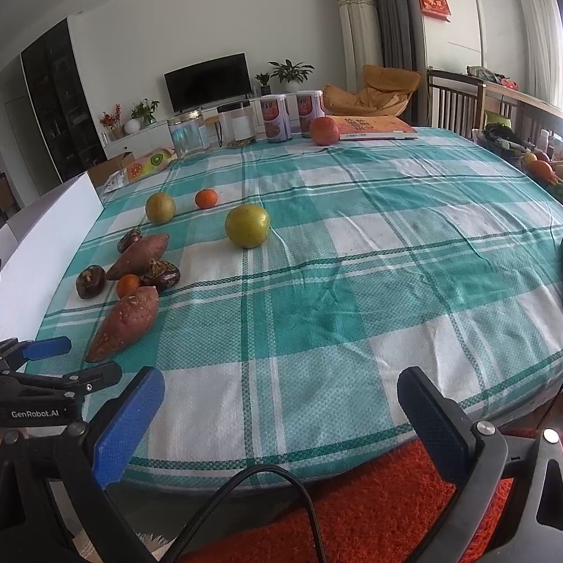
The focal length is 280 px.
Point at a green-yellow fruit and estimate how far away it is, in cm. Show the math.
Position in the image: (246, 222)
Edges: (247, 204), (247, 248)
Span in pixels = 248 - 204 = 44 px
True span ≈ 4.8 cm
Depth = focal length · true span / span in pixels = 280 · 4.8 / 44 = 30.5 cm
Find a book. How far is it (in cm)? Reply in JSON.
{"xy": [353, 127], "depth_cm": 56.2}
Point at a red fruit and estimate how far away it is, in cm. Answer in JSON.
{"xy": [323, 129], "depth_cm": 51.3}
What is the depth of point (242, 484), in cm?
14.8
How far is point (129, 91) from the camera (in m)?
2.095
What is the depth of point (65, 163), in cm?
236.7
